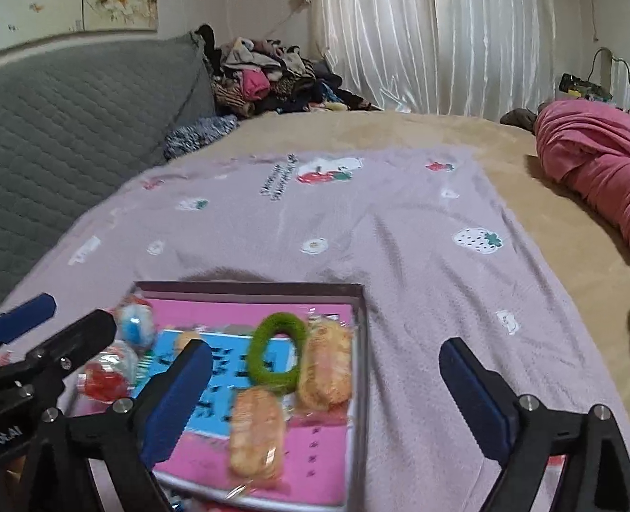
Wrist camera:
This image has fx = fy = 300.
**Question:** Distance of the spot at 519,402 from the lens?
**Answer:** Approximately 6.3 cm

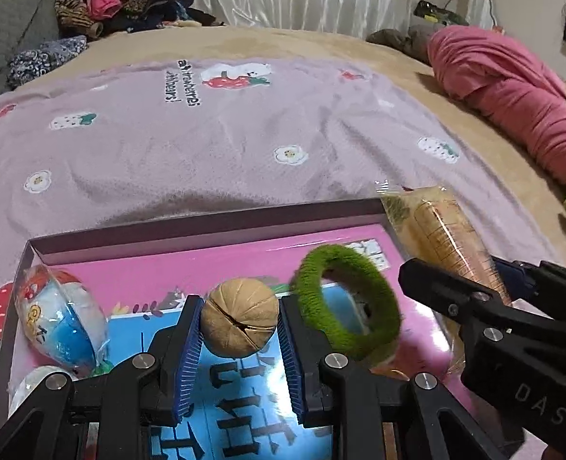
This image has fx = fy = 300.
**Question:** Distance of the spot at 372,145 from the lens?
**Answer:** Approximately 36.2 cm

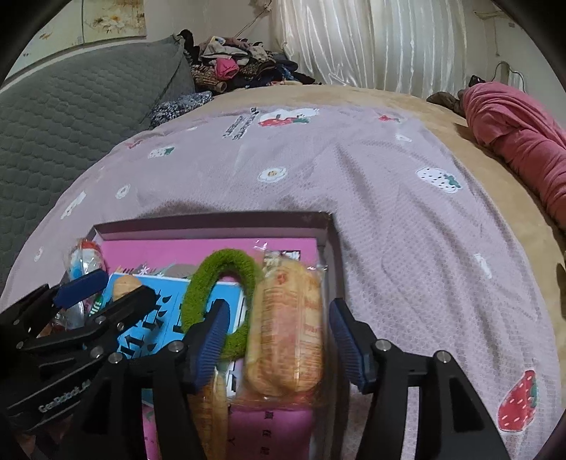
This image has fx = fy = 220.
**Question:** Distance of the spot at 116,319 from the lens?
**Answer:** Approximately 8.6 cm

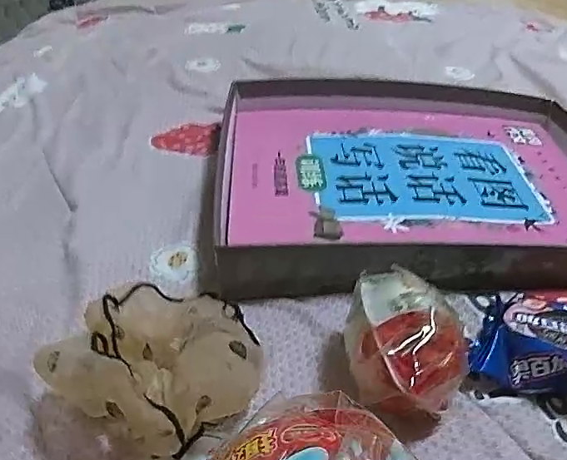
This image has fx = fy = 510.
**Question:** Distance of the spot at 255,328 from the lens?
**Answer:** Approximately 26.5 cm

